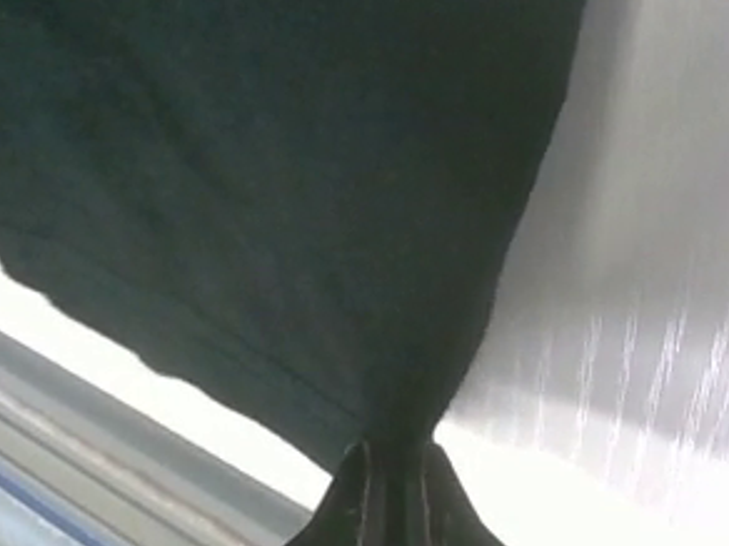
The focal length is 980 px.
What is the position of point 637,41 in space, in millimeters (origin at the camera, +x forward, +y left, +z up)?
(112, -32, 27)

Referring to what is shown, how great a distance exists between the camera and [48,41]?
0.593ft

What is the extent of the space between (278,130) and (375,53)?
2.7 centimetres

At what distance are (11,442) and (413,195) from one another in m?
0.249

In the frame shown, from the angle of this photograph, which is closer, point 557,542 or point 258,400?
point 557,542

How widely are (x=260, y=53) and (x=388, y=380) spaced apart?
60 mm

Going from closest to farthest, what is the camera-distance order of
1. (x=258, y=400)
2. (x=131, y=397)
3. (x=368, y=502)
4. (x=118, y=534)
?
(x=368, y=502), (x=258, y=400), (x=131, y=397), (x=118, y=534)

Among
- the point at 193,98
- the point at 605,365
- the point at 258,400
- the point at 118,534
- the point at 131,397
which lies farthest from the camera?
the point at 118,534

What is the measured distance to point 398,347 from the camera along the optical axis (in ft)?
0.546

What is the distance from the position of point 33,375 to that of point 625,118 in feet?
0.744

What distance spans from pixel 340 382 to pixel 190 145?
1.99 inches

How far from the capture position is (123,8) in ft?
0.532

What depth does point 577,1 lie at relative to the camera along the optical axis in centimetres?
11.4

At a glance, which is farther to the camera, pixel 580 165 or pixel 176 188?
pixel 176 188

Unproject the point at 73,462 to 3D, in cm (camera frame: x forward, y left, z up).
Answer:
(31.6, 9.3, -6.0)

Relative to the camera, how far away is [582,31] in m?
0.116

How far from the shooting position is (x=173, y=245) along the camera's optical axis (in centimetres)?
19.5

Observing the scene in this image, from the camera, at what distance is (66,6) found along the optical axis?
172 millimetres

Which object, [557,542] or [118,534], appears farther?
[118,534]

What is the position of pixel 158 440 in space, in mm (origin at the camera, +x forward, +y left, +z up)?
(264, 55, -44)

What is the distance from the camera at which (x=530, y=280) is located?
143 mm

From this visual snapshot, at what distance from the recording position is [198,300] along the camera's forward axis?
0.202 m

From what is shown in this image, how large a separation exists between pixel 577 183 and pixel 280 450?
115mm
